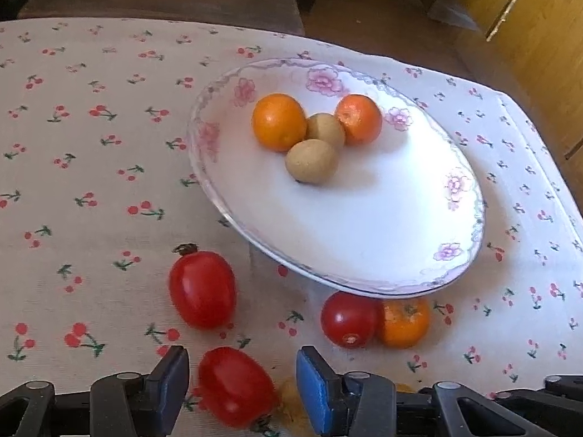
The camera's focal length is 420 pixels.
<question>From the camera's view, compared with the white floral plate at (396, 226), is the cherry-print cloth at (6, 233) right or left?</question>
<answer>Left.</answer>
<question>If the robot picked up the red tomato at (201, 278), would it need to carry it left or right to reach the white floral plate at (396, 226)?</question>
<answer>Right.</answer>
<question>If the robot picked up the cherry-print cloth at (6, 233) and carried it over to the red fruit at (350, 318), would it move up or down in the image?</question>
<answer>Down.</answer>
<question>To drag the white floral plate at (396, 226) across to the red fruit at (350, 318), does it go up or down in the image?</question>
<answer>Down.</answer>
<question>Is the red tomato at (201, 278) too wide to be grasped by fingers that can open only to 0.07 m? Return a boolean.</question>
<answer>False</answer>
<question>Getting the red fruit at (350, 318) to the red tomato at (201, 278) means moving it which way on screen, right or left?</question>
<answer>Left.</answer>
